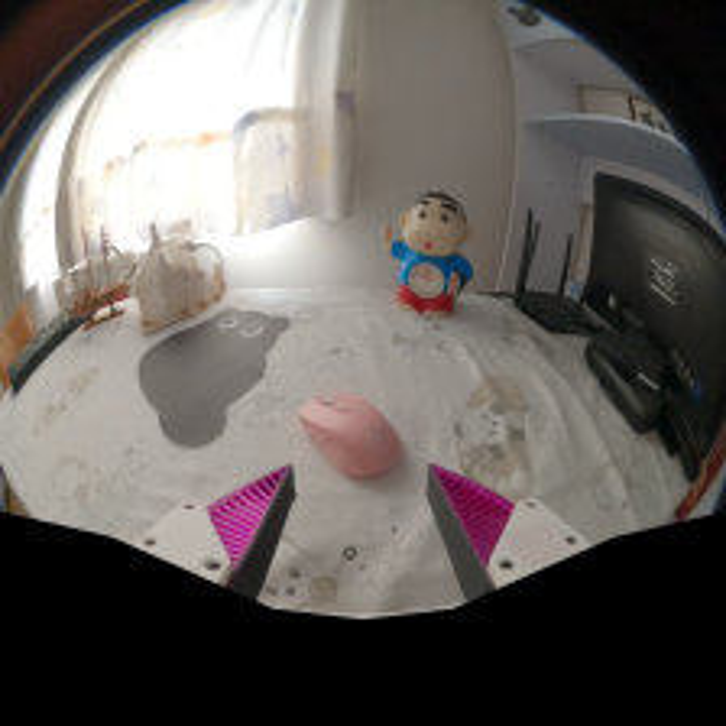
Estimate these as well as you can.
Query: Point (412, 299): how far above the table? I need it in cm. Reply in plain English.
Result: Relative to the table, the height of point (412, 299) is 2.2 cm.
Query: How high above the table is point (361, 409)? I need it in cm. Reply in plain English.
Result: Point (361, 409) is 3.3 cm above the table.
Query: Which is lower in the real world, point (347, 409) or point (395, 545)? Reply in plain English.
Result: Of point (347, 409) and point (395, 545), point (395, 545) is lower.
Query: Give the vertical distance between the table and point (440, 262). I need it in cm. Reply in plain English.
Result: Point (440, 262) is 10.2 cm above the table.
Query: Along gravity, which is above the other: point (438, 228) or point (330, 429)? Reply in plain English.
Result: Of point (438, 228) and point (330, 429), point (438, 228) is higher.
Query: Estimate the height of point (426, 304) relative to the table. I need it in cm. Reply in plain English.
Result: Point (426, 304) is 1.7 cm above the table.
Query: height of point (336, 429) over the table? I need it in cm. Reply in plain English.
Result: Measured up from the table, point (336, 429) is at 2.9 cm.
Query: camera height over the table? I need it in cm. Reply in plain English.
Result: The camera is 22.2 cm above the table.
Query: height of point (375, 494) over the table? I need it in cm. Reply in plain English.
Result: Relative to the table, the height of point (375, 494) is 0.0 cm.
